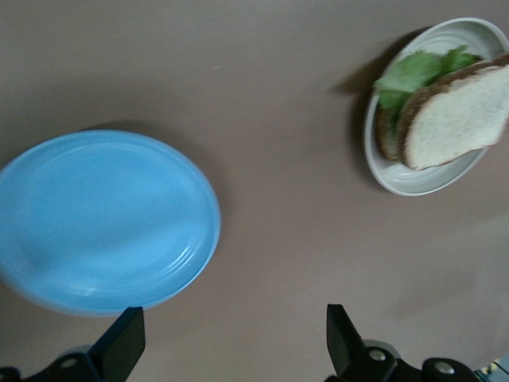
The lateral correction needed for the plate at x=110, y=220 is to the left.
The camera sees the plate at x=110, y=220 at a depth of 30.1 cm.
To bring the jaws onto the plate at x=110, y=220 vertically in the wrist view, the gripper should travel 2.4 cm up.
